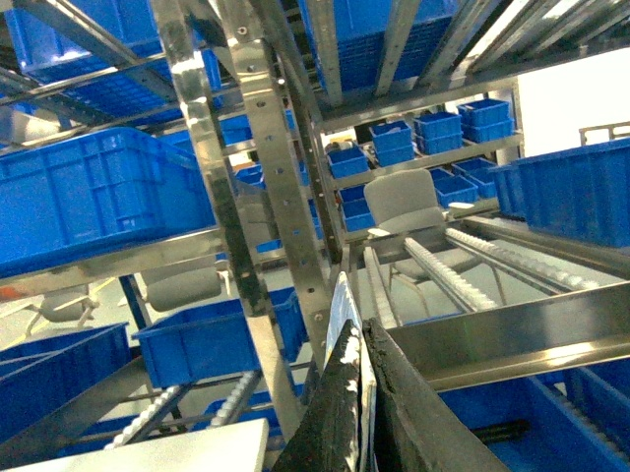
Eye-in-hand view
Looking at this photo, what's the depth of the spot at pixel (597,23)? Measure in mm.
1011 millimeters

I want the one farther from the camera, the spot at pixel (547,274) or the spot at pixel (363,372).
The spot at pixel (547,274)

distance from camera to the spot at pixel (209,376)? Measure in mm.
1079 millimeters

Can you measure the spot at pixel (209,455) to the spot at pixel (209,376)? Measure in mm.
470 millimeters

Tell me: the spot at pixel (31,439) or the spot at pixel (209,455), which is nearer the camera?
The spot at pixel (209,455)

